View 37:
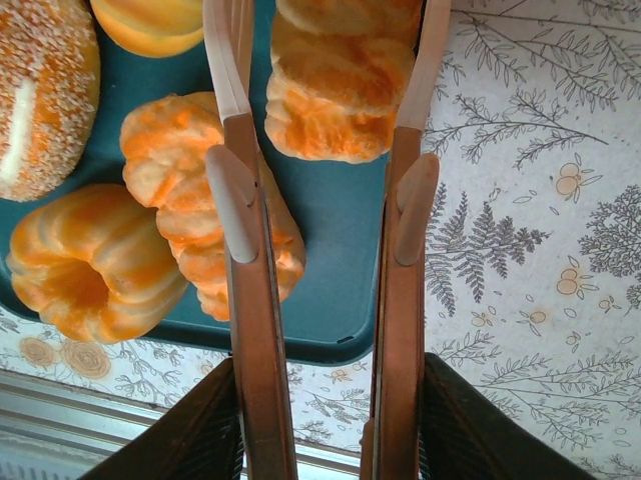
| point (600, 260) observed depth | 210 millimetres. |
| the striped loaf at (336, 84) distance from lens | 147 millimetres. |
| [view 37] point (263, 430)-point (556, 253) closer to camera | Point (263, 430). |
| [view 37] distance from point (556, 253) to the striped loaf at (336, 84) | 154 millimetres. |
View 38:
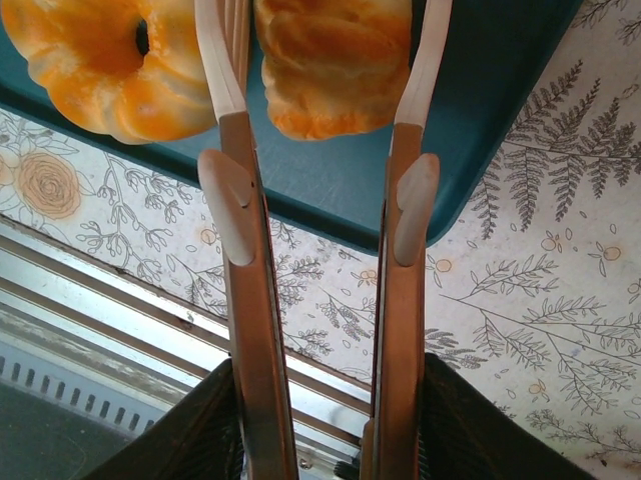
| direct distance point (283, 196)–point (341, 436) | 175 millimetres. |
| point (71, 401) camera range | 278 millimetres. |
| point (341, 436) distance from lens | 271 millimetres. |
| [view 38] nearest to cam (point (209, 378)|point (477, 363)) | Point (209, 378). |
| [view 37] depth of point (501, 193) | 203 millimetres. |
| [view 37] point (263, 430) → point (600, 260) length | 212 millimetres. |
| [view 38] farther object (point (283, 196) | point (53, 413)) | Point (53, 413). |
